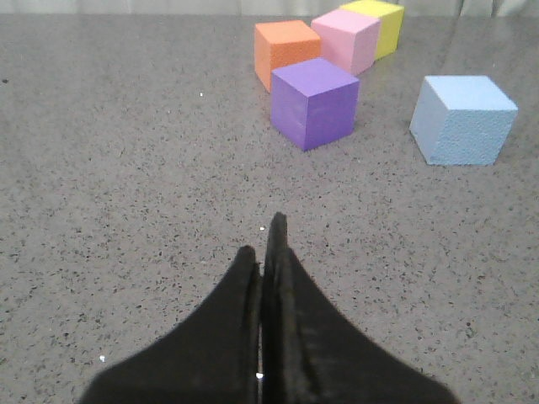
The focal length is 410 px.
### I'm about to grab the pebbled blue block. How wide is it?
It's about 0.088 meters across.

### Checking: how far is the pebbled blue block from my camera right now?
0.344 meters.

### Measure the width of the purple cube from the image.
Somewhere near 0.081 meters.

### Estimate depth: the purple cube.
That's 0.360 meters.

